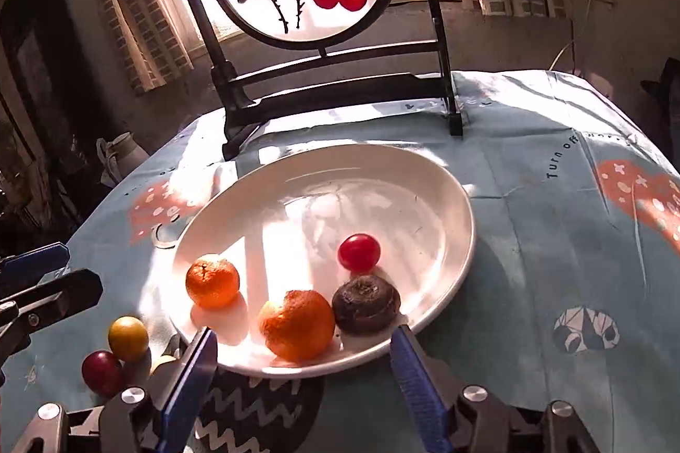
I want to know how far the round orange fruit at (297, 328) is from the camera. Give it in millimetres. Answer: 173 millimetres
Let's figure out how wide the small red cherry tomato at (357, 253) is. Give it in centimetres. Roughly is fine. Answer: 3 centimetres
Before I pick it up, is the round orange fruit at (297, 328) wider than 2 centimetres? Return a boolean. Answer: true
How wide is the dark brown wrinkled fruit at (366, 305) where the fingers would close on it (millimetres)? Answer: 41 millimetres
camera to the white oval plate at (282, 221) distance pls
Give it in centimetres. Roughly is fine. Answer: 31 centimetres
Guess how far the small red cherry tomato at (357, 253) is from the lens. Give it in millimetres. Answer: 222 millimetres
